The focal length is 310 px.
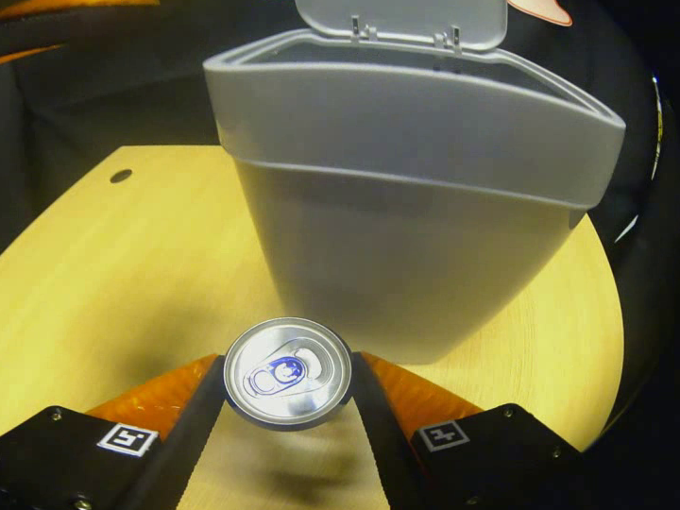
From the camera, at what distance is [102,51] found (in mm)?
360

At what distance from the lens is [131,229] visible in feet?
1.31

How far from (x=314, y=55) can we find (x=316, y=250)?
202mm

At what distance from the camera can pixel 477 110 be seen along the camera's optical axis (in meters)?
0.09

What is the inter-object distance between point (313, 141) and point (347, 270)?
0.09m

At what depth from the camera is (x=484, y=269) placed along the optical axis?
151 mm

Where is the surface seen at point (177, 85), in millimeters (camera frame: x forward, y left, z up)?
(477, 335, 410)

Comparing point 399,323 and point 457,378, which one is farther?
point 457,378

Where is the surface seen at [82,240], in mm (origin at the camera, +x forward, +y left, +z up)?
(378, 436, 19)

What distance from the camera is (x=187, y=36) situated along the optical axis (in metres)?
0.38

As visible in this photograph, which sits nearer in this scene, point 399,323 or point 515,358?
point 399,323

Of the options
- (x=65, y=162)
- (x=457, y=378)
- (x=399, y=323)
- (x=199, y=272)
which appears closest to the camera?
(x=399, y=323)

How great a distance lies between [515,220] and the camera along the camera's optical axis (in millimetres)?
121

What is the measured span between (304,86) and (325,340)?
0.13 meters

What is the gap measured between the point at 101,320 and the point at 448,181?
0.41m

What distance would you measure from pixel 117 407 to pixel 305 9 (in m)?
0.34

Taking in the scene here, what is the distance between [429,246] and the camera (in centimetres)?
14.5

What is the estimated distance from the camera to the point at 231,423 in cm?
23.1

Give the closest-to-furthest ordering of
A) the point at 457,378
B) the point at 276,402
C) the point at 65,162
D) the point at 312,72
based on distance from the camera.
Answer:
the point at 312,72
the point at 276,402
the point at 457,378
the point at 65,162

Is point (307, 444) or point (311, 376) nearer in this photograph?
point (311, 376)

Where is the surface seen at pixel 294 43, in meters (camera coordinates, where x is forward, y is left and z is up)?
(0.183, 0.029, 0.190)

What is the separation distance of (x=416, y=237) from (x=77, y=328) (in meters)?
0.41

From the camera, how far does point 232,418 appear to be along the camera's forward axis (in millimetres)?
235
